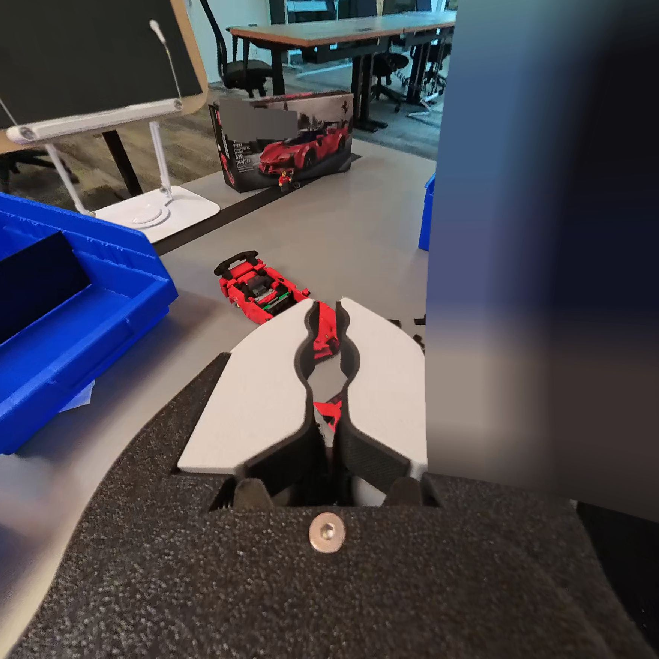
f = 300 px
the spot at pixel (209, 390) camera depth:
83mm
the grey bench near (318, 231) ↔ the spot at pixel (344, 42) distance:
2588mm
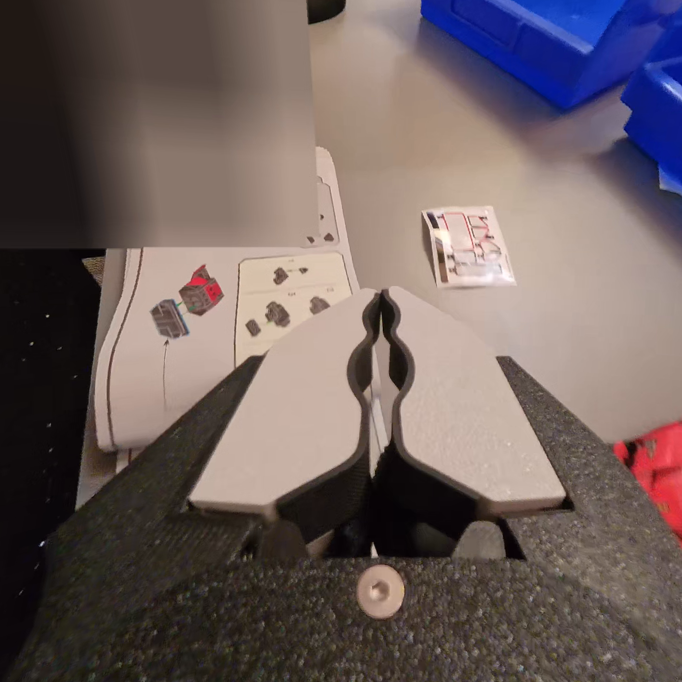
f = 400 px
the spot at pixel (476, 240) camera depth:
251mm
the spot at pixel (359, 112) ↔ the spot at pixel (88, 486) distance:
301mm
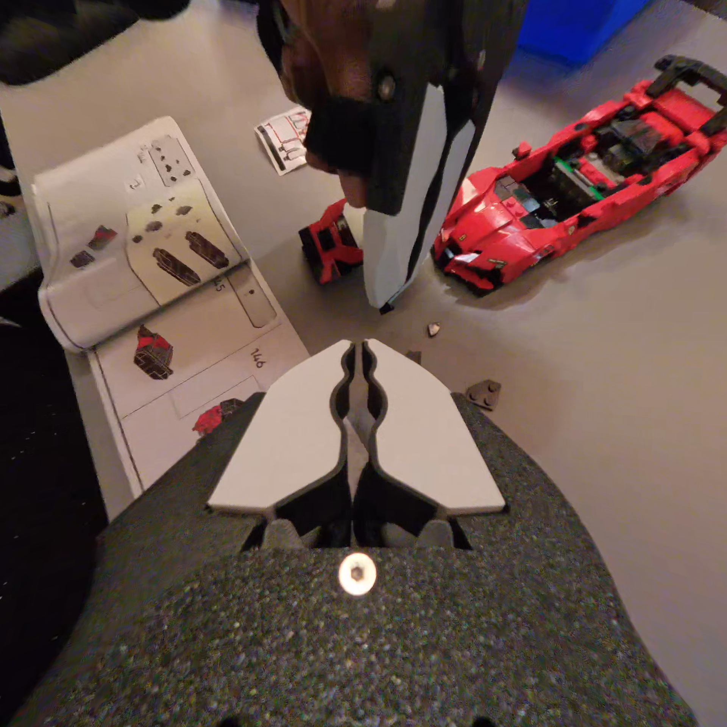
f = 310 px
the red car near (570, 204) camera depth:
195mm
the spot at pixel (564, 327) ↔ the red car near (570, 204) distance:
83mm
